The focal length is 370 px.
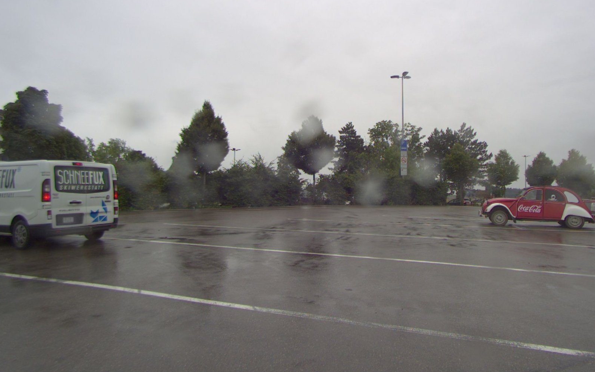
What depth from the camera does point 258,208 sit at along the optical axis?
24740mm

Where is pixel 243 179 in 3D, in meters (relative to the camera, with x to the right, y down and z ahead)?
(-3.53, -0.39, 24.21)

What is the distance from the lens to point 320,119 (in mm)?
26809

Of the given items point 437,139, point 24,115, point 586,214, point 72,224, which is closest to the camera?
point 72,224

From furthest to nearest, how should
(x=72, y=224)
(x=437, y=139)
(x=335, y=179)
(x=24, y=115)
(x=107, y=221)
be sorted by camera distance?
(x=437, y=139), (x=335, y=179), (x=24, y=115), (x=107, y=221), (x=72, y=224)

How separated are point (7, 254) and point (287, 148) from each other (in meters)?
19.0

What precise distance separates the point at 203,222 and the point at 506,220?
1142 cm

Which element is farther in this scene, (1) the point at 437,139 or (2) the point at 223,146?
(1) the point at 437,139

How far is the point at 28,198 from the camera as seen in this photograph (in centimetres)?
834

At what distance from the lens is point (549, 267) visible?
13.0 m

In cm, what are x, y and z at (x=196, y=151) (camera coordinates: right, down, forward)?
(-616, -205, 2272)

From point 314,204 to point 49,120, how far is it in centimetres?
1720

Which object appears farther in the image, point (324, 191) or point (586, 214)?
point (324, 191)

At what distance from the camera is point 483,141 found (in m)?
52.5

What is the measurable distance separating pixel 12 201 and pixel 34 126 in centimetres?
1603

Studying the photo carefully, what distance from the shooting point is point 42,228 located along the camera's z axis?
806 centimetres

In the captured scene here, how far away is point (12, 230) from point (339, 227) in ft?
68.1

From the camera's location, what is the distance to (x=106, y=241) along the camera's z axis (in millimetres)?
9109

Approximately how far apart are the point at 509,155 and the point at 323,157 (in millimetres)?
20744

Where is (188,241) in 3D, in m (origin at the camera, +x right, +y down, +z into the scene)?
(-6.66, 3.23, 22.86)

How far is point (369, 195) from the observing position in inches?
1106

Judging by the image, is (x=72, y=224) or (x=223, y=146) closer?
(x=72, y=224)

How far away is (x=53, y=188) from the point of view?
8.11 m
